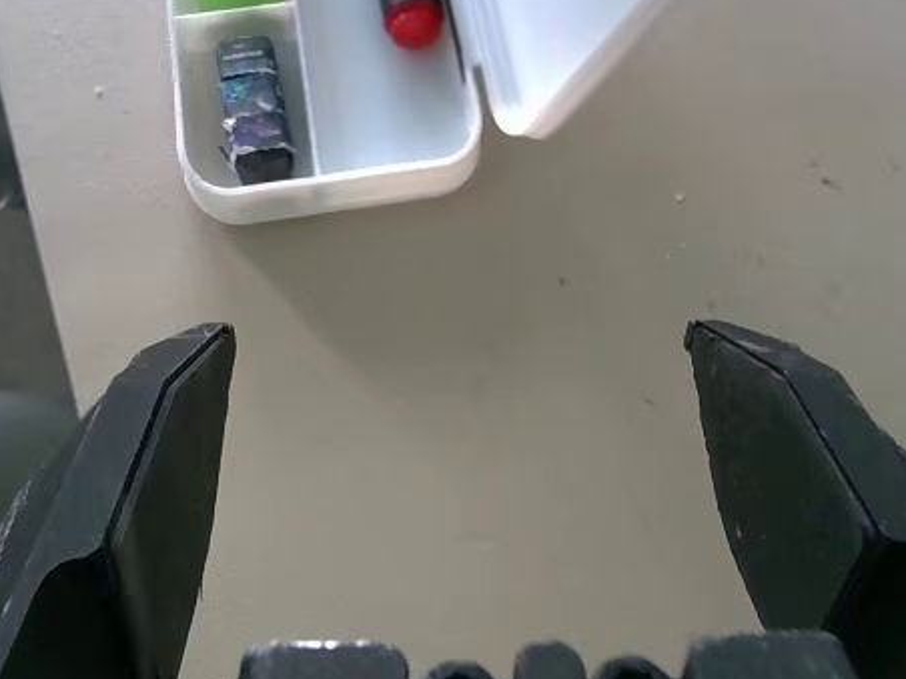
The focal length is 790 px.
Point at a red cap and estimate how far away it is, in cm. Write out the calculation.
Position in the image: (415, 25)
Edge pixels: (387, 24), (441, 24)
Size in pixels = 441 − 387 = 54 px
Actual size ≈ 1.7 cm
Distance = focal length × actual size / size in pixels = 790 × 1.7 / 54 = 24.9 cm
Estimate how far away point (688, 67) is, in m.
0.250
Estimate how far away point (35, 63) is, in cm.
24.8
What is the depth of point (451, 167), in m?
0.225
